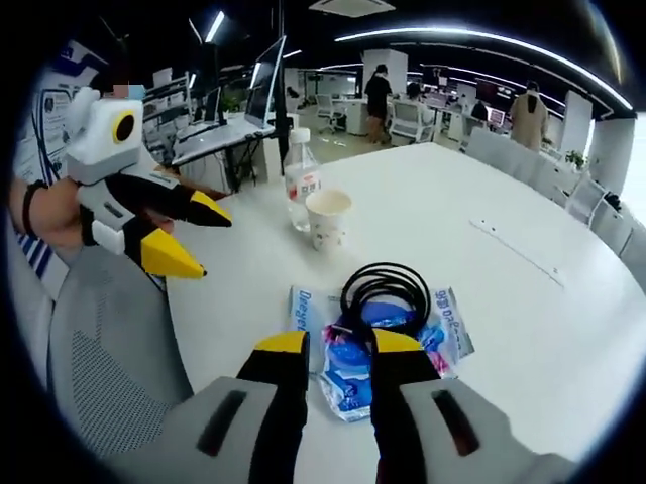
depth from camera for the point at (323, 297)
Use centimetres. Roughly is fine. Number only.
26
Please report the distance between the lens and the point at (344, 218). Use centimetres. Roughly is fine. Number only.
30
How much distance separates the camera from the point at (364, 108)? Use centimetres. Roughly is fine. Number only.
362
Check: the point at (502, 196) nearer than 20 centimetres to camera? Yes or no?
no
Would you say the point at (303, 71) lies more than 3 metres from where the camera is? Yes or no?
yes
